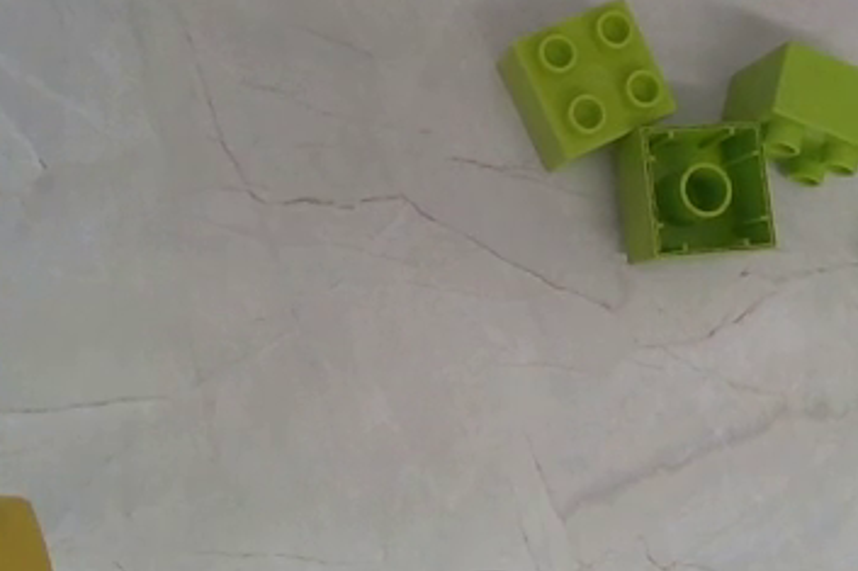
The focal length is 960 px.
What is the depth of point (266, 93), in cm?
23.1
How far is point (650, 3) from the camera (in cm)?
25.9
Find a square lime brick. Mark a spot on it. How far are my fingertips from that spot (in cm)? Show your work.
Where the fingertips would meet: at (521, 546), depth ~ 9.3 cm
Square lime brick: at (584, 78), depth ~ 23.0 cm
Ahead = object depth - fingertip depth = 23.0 - 9.3 = 13.7 cm
Right of the fingertips ~ 1.6 cm
Down from the fingertips ~ -6.1 cm
Straight-line distance = sqrt(ahead**2 + right**2 + down**2) = sqrt(13.7**2 + 1.6**2 + (-6.1)**2) = 15.1 cm
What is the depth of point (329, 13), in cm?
23.8
